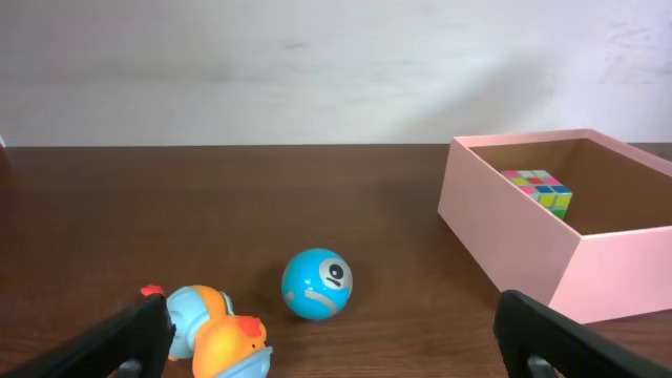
**If a fog effect that thickens with distance were added to this image, which of the blue ball or the multicoloured cube near [538, 184] would look more washed out?**
the multicoloured cube

**If the blue ball is dragged toward the multicoloured cube near [538, 184], which side of the blue ball trails, left or right?**
left

**In a photo editor, should I drag the multicoloured cube near [538, 184] left or right to bring it horizontally closer to the blue ball?**
left

**Should the photographer's focus distance for the multicoloured cube near [538, 184] be set nearer or farther compared with that for the blue ball?**
farther

